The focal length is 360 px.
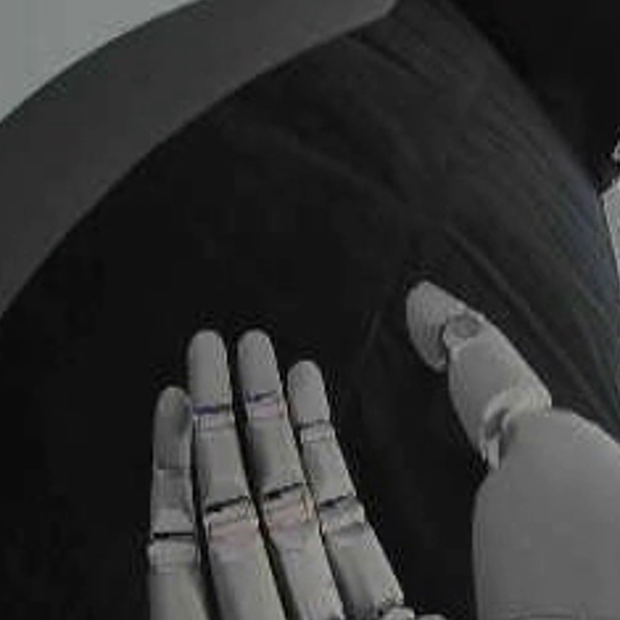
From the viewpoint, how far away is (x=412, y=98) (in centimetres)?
121.7

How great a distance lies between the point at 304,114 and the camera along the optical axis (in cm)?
91.2

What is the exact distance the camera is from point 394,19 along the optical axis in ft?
5.053

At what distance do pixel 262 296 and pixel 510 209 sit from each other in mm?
1031

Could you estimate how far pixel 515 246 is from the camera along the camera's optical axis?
1.095m

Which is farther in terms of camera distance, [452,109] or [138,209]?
[452,109]

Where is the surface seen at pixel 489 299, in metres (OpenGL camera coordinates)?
(0.481, 0.038, -0.892)

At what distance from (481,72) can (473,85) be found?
29.1cm

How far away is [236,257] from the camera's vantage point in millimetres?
645

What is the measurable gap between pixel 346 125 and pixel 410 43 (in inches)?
32.60

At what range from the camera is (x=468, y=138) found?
1.280 meters

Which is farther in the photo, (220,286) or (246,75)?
(220,286)

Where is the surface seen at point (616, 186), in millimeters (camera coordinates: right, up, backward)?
(2165, 903, -1985)

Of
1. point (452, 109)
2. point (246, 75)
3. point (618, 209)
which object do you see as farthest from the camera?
point (618, 209)

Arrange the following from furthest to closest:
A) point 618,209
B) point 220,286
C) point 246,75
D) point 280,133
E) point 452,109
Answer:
1. point 618,209
2. point 452,109
3. point 280,133
4. point 220,286
5. point 246,75

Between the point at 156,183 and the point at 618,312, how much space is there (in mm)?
1967

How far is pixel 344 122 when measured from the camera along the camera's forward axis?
3.169ft

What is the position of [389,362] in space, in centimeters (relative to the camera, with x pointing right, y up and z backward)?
(14.8, -7.9, -65.9)

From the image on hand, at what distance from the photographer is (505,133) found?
1523 millimetres

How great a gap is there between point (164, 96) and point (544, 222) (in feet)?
4.959

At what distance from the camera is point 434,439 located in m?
0.618

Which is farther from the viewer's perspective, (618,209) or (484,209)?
(618,209)

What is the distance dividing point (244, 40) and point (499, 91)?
200.3 centimetres
